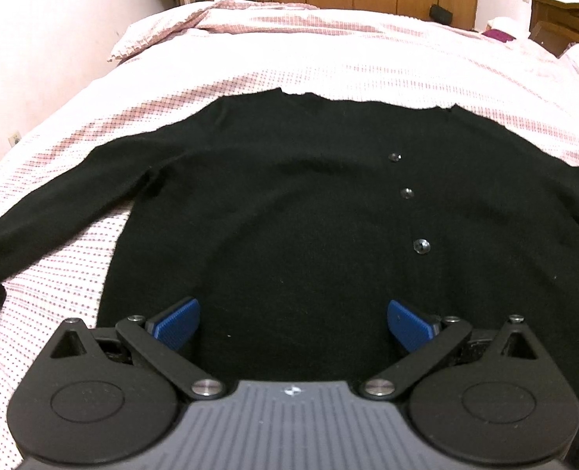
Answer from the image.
Ranking the surface at x=488, y=162 and the surface at x=250, y=201 by distance from the camera, which comes out farther?
The surface at x=488, y=162, by depth.
Along the viewing direction, how far away is the surface at x=278, y=348 in m?
About 0.152 m from the camera.
How far does the surface at x=114, y=21 lie from the point of view of this shot in m?
About 1.517 m from the camera.
Can you tell how far the surface at x=123, y=127 is from the camera in m?
Around 0.352 m.
What's the depth of the surface at x=200, y=87 in this frame in m?
Estimated at 0.377 m.
Depth to the surface at x=367, y=22, please. I need it in m.
I'd say 0.762 m.
